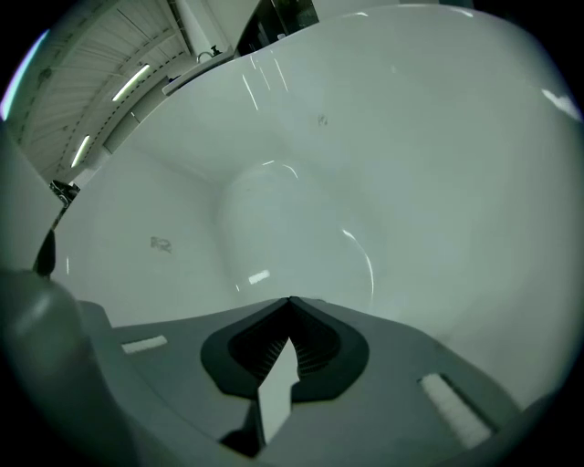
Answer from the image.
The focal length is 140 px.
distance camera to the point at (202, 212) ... 0.499 meters.
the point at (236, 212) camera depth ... 0.546 meters.
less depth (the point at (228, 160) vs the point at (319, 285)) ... The point at (319, 285).
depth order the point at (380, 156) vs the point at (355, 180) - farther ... The point at (355, 180).
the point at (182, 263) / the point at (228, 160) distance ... 0.560 meters.
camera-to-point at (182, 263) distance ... 0.321 meters.
